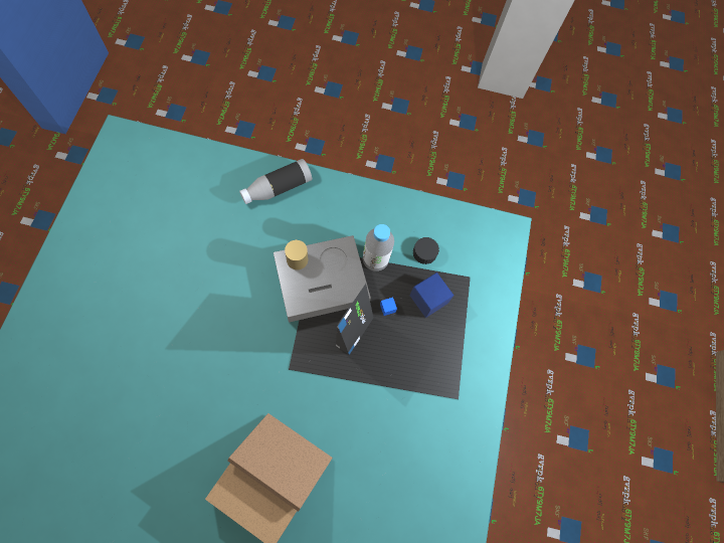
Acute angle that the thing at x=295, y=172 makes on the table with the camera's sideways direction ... 29°
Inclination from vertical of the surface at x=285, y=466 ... 50°
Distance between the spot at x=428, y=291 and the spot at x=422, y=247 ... 4.3 inches
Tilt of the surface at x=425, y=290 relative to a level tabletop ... 1°
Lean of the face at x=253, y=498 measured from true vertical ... 90°
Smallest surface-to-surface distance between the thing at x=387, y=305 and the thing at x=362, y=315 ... 0.8 inches
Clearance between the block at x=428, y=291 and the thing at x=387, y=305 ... 1.5 inches
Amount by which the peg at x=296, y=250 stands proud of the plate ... 2.0 inches
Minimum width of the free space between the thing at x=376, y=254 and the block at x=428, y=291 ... 3.0 inches
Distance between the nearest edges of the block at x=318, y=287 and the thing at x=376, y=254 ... 0.4 inches
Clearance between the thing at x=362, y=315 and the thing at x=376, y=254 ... 3.4 inches
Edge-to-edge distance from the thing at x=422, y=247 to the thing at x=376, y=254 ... 2.0 inches
